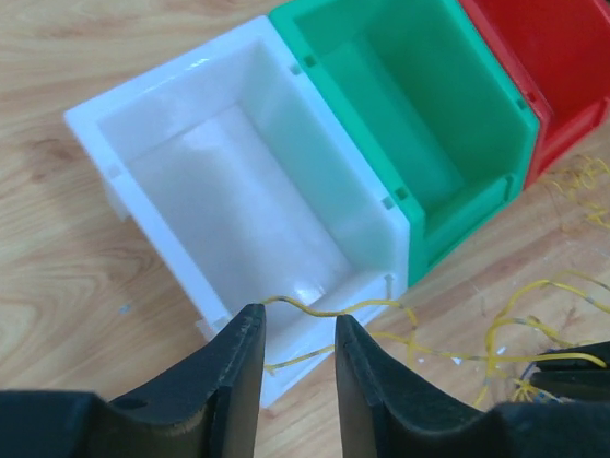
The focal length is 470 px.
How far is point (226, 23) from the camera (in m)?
0.334
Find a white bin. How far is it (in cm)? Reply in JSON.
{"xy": [236, 172], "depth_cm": 31.8}
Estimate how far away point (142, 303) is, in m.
0.289
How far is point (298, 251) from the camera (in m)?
0.323
